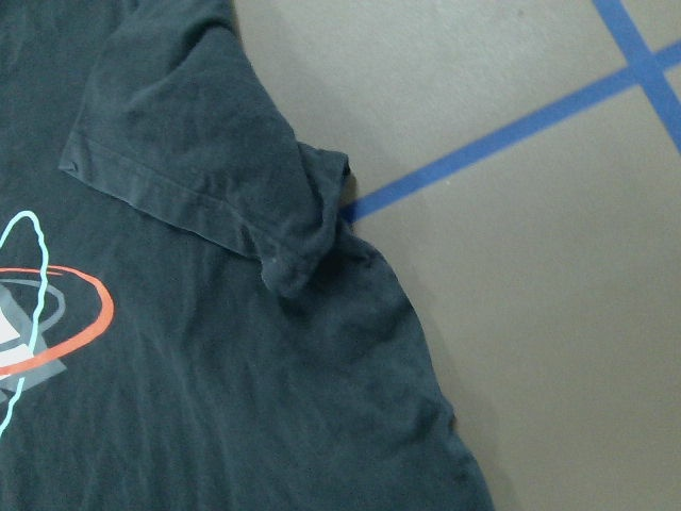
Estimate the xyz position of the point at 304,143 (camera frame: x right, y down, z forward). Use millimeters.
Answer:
(-20, -59, 262)

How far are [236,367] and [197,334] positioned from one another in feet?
0.099

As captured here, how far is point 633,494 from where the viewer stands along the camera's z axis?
20.3 centimetres

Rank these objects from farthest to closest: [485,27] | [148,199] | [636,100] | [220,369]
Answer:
[148,199] → [220,369] → [485,27] → [636,100]

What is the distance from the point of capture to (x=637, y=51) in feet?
0.711

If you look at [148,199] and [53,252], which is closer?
[148,199]

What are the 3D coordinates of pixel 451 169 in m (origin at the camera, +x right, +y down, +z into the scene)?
(0.053, -0.040, 0.237)

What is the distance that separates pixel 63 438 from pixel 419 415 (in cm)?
21.5

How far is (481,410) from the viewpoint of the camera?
0.223 meters

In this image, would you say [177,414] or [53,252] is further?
[53,252]

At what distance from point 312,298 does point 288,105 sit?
10.5 cm

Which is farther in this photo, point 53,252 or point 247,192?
point 53,252

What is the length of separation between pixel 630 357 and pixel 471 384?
67mm

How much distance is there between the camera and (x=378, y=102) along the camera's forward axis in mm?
251

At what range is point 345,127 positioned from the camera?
0.255 metres

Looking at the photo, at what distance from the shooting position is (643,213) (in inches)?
8.29

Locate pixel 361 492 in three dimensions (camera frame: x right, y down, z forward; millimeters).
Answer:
(9, 112, 232)

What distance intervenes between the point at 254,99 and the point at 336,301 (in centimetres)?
10.7

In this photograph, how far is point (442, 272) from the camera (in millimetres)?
234

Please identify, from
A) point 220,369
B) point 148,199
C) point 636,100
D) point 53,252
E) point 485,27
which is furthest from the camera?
point 53,252

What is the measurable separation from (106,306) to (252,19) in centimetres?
18.5

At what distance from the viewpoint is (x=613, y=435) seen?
207mm

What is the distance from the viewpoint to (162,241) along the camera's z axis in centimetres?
28.1
